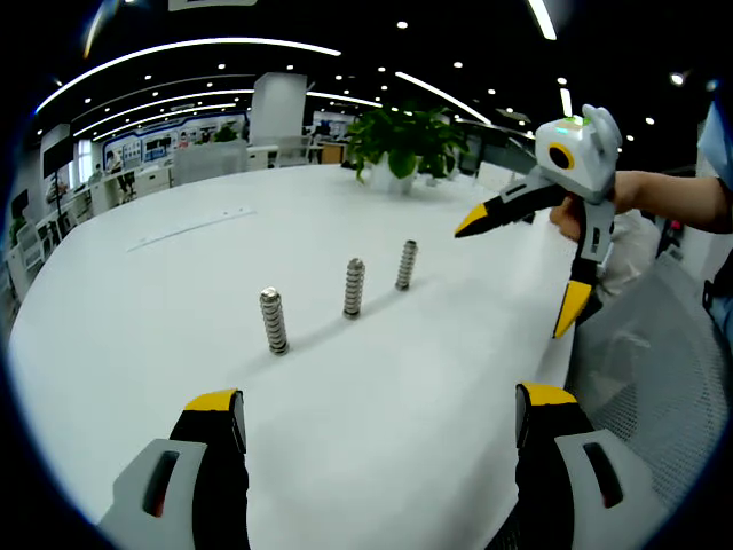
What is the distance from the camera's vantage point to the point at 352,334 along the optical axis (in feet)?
0.708

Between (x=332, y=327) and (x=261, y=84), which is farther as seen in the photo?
(x=261, y=84)

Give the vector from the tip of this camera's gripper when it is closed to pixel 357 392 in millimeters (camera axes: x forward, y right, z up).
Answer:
(49, -17, -25)

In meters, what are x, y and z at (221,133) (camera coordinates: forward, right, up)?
(2.047, -1.816, 1.700)

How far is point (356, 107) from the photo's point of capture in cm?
524.5

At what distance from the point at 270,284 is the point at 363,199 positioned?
0.411 m

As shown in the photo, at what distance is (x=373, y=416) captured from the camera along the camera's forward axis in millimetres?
149

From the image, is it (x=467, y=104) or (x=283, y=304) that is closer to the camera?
(x=283, y=304)

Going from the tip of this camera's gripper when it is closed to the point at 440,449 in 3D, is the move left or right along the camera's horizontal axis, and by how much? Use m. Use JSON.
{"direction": "right", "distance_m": 0.039}

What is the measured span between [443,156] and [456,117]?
243.23 inches

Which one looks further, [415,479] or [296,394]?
[296,394]

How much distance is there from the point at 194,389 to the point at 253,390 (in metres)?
0.052

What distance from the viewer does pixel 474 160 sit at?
16.702ft

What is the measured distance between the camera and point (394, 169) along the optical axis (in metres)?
0.602

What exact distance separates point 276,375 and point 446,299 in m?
0.201

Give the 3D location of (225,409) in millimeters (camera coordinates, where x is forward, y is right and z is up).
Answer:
(72, -60, -52)

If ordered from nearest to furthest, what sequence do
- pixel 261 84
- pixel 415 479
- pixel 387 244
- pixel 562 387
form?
1. pixel 415 479
2. pixel 562 387
3. pixel 387 244
4. pixel 261 84

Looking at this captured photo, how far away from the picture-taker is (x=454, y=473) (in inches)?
4.48

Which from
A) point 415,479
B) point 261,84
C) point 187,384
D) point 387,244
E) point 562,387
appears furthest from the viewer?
point 261,84

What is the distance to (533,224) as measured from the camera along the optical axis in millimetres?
728

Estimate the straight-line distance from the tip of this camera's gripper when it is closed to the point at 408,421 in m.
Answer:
0.056

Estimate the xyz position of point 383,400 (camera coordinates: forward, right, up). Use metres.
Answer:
(0.161, 0.005, -0.089)

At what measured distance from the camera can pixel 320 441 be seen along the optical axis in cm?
12.8

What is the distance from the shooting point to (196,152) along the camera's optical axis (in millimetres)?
899

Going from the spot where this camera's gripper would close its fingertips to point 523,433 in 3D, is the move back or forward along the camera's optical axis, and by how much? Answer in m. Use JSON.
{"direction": "back", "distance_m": 0.052}

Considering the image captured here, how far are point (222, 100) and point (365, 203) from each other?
670.0 cm

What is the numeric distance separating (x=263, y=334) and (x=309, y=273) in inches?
4.34
